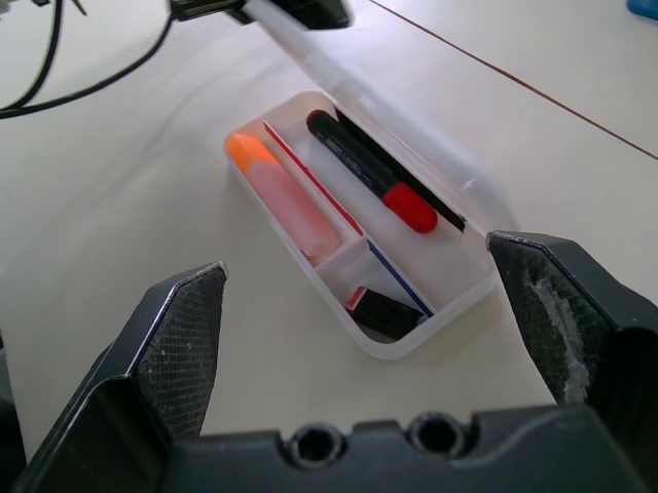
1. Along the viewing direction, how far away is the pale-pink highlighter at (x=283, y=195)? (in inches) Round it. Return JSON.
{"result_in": 10}
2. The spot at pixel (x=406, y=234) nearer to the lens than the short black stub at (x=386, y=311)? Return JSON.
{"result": false}
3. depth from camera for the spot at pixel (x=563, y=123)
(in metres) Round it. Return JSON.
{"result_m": 0.27}
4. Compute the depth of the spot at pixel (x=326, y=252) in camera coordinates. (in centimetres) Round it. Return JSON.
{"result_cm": 23}
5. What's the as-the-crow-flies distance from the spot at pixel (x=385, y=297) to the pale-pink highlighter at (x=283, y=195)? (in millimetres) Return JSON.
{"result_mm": 89}
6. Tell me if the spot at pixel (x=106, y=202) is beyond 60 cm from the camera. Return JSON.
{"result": false}
